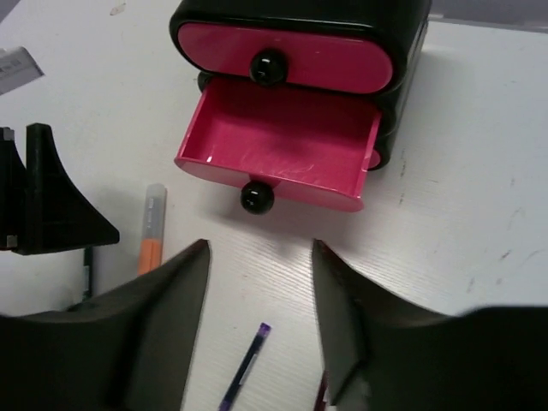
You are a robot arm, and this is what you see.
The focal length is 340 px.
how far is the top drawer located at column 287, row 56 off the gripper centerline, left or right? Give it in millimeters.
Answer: right by 15 mm
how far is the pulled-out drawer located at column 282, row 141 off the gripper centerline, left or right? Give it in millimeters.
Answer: right by 14 mm
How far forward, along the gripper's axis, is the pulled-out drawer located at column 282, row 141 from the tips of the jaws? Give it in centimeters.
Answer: 17.8 cm
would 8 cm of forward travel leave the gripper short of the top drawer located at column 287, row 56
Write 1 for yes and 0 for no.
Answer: 1
